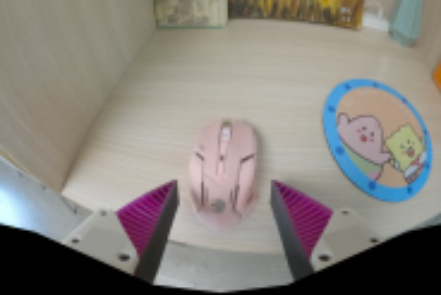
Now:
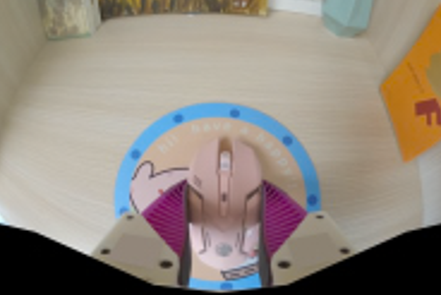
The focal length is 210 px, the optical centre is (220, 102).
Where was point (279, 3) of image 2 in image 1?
[363, 21]
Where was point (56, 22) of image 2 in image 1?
[179, 10]
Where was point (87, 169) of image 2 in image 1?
[291, 124]
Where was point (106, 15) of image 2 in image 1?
[234, 14]
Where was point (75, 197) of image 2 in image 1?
[285, 151]
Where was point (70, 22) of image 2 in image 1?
[200, 13]
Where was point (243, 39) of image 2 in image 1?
[355, 43]
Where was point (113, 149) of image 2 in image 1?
[310, 107]
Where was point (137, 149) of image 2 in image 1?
[330, 106]
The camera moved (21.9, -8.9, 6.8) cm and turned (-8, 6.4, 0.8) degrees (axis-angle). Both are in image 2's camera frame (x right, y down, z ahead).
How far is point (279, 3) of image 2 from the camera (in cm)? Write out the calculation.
In image 1: (363, 21)
Lens distortion: too large to triangulate
Estimated depth ≈ 37.7 cm
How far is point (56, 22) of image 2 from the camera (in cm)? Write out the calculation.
In image 1: (179, 10)
Lens distortion: too large to triangulate
Estimated depth ≈ 32.6 cm
